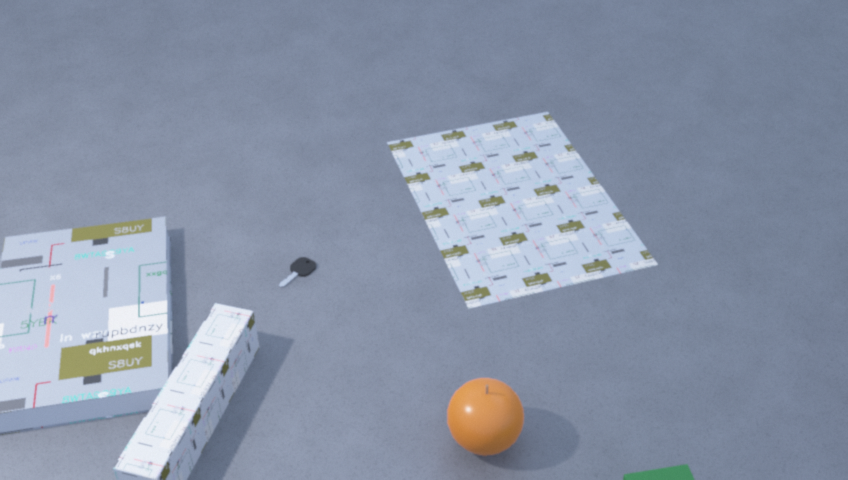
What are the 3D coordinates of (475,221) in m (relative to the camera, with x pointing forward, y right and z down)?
(1.122, 0.057, -0.020)

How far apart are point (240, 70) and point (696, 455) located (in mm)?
791

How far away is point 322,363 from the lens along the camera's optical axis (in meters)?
0.968

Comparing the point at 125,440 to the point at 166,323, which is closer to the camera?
the point at 125,440

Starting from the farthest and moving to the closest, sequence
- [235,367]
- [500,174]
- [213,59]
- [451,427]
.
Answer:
[213,59] → [500,174] → [235,367] → [451,427]

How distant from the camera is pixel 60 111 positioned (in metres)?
1.289

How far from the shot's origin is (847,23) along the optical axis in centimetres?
144.2

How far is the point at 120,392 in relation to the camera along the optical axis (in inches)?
35.61

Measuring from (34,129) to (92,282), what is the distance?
0.342 meters

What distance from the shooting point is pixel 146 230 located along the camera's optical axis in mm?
1070

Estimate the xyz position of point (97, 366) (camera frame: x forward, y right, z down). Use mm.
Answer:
(928, -297, 115)

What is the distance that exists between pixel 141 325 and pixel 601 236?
0.486 metres

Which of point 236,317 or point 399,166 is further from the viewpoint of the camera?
point 399,166

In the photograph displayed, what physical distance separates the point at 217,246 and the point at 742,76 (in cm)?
72.0

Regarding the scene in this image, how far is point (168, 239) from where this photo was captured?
1099 mm

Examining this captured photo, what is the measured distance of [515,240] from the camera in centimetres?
109.8

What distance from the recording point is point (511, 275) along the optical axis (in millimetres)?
1057
